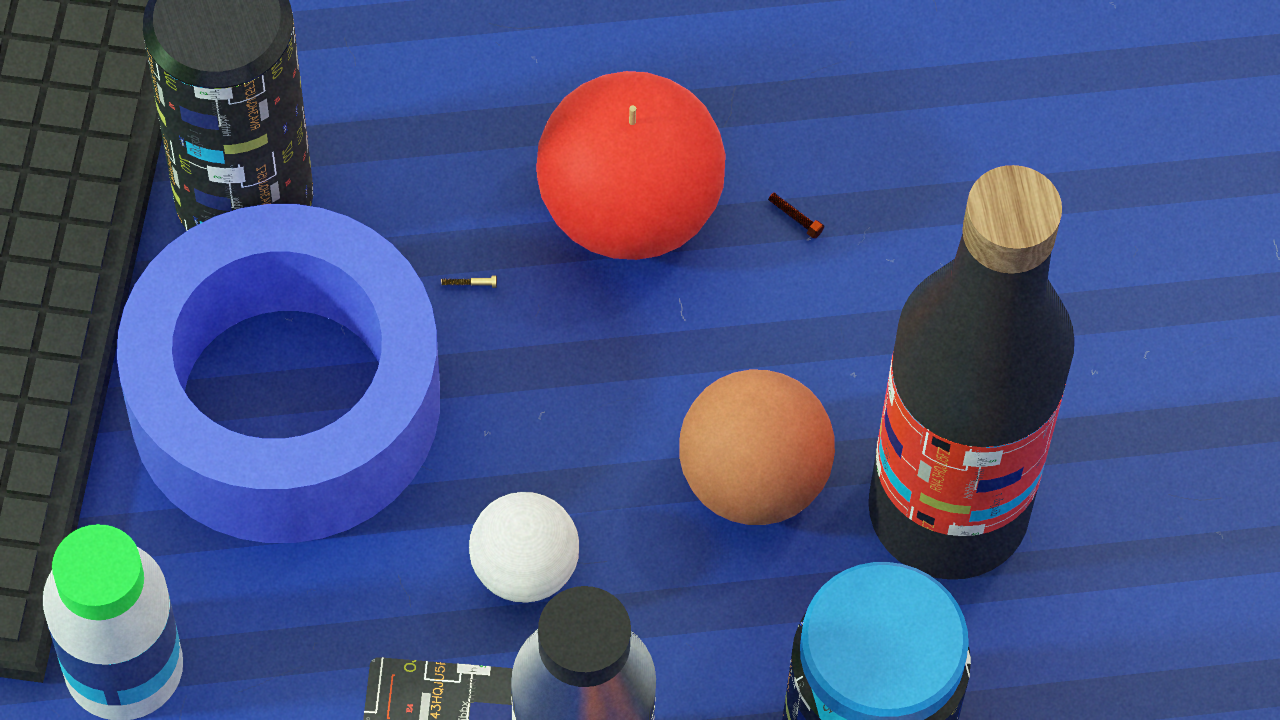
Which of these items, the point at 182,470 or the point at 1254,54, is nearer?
the point at 182,470

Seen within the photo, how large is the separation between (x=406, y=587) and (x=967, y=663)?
0.220 meters

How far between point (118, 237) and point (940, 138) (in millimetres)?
318

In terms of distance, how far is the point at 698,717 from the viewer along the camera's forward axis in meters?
1.401

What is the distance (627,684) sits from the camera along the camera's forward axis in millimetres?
1275

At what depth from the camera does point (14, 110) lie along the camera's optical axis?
58.56 inches

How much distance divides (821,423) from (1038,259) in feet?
0.605

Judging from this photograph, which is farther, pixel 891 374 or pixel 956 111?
pixel 956 111

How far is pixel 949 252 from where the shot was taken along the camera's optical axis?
1487 mm

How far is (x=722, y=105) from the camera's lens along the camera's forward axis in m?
1.514

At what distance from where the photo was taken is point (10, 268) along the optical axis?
1.457 metres

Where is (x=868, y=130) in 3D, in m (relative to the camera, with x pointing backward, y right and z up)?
(-1.510, 0.089, 0.089)

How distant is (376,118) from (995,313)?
1.099 ft

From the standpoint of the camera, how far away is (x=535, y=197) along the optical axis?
149.4 cm

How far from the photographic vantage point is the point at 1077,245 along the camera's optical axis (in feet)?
4.886

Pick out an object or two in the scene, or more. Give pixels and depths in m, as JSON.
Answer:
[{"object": "bottle", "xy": [975, 387], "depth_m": 1.294}]

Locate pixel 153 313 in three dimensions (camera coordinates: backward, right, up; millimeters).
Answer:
(-1415, -177, 17)

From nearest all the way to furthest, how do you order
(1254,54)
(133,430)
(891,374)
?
(891,374)
(133,430)
(1254,54)
